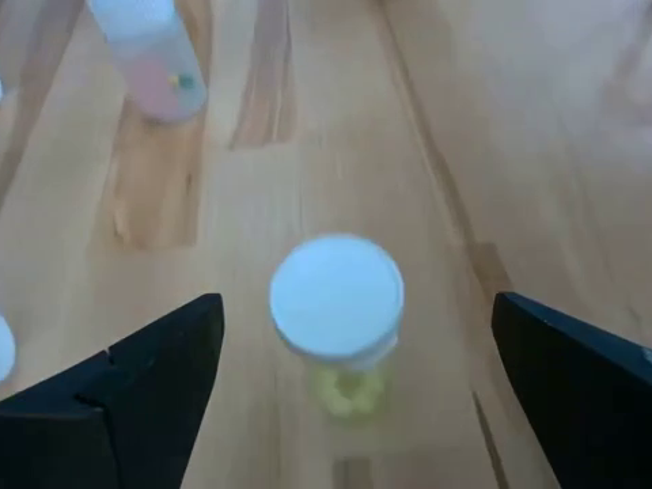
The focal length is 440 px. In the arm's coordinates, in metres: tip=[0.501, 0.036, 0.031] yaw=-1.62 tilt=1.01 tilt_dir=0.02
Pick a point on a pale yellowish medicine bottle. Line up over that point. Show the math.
Pale yellowish medicine bottle: pixel (337, 291)
Where the gripper would land: (370, 313)
Gap right in the picture ≈ -0.006 m
Gap up in the picture ≈ -0.005 m (measured parallel to the ground, though from here the point appears above the landing spot)
Picture right, in the arm's axes = (cos(yaw), sin(yaw)) = (cos(-1.62), sin(-1.62)) = (-0.049, -0.999)
Picture up, in the arm's axes = (-sin(yaw), cos(yaw)) = (0.999, -0.049)
Move = gap right × picture right + gap up × picture up = -0.006 × (-0.049, -0.999) + (-0.005) × (0.999, -0.049) = (-0.005, 0.006) m
New position = tip + move = (0.501, 0.036) + (-0.005, 0.006) = (0.496, 0.042) m
Distance to move = √((-0.005)² + 0.006²) = 0.008 m
Lined up to begin with (within 0.02 m)? 0.008 < 0.02, so yes
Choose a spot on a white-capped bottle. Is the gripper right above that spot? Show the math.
White-capped bottle: pixel (141, 22)
Where the gripper would land: (370, 313)
Gap right in the picture ≈ -0.084 m
Gap up in the picture ≈ 0.124 m
Picture right, in the arm's axes = (cos(yaw), sin(yaw)) = (cos(-1.62), sin(-1.62)) = (-0.049, -0.999)
Picture up, in the arm's axes = (-sin(yaw), cos(yaw)) = (0.999, -0.049)
Move = gap right × picture right + gap up × picture up = -0.084 × (-0.049, -0.999) + 0.124 × (0.999, -0.049) = (0.128, 0.078) m
New position = tip + move = (0.501, 0.036) + (0.128, 0.078) = (0.629, 0.114) m
Distance to move = √(0.128² + 0.078²) = 0.150 m
Lined up (within 0.02 m)? 0.150 ≥ 0.02, so no
